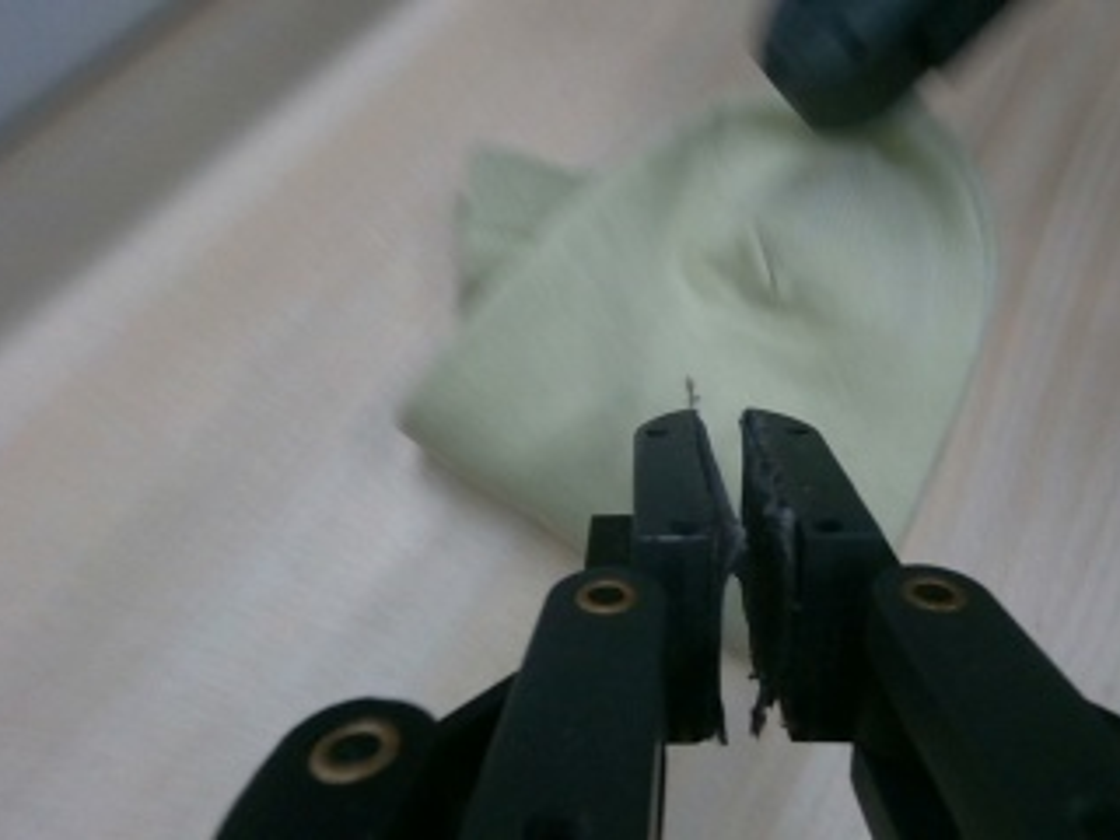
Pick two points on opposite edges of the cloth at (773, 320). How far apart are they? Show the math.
True size ≈ 9.6 cm
Edges: (465, 328), (986, 316)
Size in the image = √((986 - 465)² + (328 - 316)²) = 521 px
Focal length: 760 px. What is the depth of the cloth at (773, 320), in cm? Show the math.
Depth = focal length × true size / size in the image = 760 × 9.6 / 521 = 14.0 cm
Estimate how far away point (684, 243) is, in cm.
14.1
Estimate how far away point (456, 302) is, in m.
0.15
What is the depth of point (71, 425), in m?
0.14
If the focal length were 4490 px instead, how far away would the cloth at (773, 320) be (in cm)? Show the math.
Depth = focal length × true size / size in the image = 4490 × 9.6 / 521 = 82.7 cm
